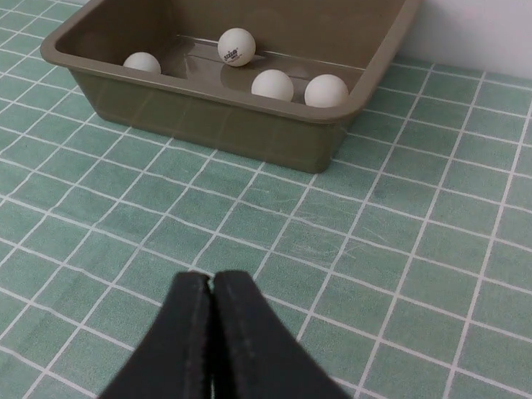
Euclidean distance the white table tennis ball located at (x=235, y=43) to the box located at (x=328, y=19): 10 centimeters
the white table tennis ball located at (x=235, y=43) breadth: 4 centimeters
the box located at (x=328, y=19) camera distance: 67 centimeters
